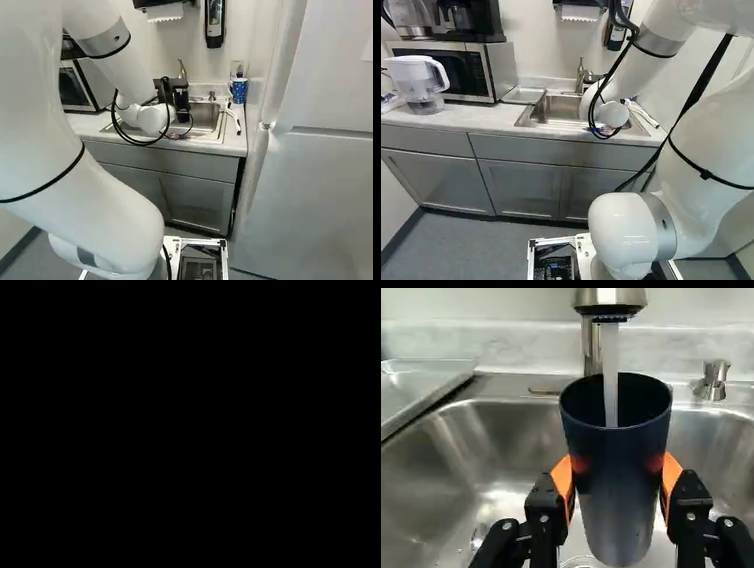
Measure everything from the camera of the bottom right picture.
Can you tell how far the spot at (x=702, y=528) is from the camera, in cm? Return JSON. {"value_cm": 11.0}
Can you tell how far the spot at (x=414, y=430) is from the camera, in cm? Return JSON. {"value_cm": 37.6}
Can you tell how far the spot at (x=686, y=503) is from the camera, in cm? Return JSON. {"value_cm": 11.4}
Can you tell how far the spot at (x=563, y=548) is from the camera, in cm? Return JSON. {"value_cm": 40.5}
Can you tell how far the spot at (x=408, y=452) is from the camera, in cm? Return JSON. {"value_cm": 37.0}
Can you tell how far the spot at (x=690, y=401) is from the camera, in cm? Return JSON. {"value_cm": 33.6}
